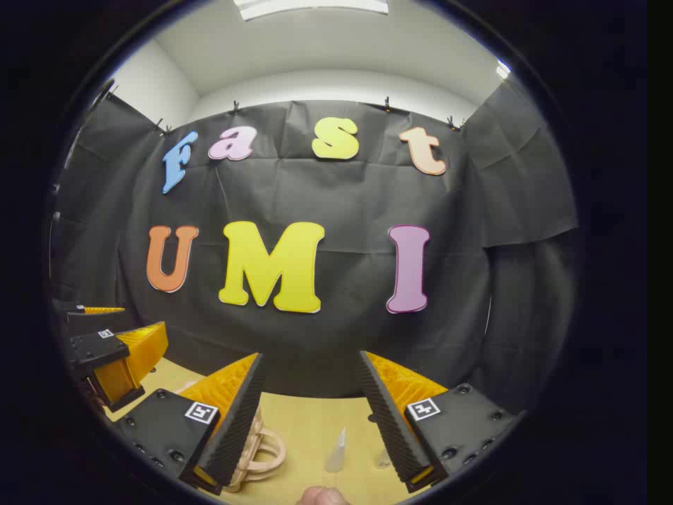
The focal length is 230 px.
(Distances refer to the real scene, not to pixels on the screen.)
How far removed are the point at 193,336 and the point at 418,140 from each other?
51.05 inches

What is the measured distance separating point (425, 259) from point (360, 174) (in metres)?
0.409

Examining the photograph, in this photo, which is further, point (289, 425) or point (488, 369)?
point (488, 369)

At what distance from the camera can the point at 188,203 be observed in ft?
2.600

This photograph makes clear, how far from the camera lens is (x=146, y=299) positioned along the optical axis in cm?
72.2

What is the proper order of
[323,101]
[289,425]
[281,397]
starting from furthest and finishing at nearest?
[323,101], [281,397], [289,425]

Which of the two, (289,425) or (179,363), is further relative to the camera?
(179,363)

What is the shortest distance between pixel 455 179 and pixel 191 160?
1.149m

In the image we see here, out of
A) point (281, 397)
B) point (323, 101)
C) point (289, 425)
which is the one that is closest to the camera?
point (289, 425)

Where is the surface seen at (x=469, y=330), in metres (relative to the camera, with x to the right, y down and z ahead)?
(0.522, 0.314, 0.734)

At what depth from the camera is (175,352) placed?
67.4 centimetres

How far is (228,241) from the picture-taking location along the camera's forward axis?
2.471 feet

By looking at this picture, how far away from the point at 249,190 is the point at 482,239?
3.088ft

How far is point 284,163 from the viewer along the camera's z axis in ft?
2.665

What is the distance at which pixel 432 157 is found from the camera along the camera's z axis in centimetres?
86.0

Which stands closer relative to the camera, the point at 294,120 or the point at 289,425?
the point at 289,425

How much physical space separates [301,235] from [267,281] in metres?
0.205

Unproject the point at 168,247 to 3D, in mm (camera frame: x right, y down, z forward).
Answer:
(-665, -43, 748)

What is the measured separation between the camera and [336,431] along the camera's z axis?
0.482 meters

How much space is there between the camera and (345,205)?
77.6cm

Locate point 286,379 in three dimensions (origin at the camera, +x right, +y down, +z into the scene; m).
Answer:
(-0.163, 0.497, 0.678)

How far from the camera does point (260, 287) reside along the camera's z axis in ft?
2.341

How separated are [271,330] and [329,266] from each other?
0.302m
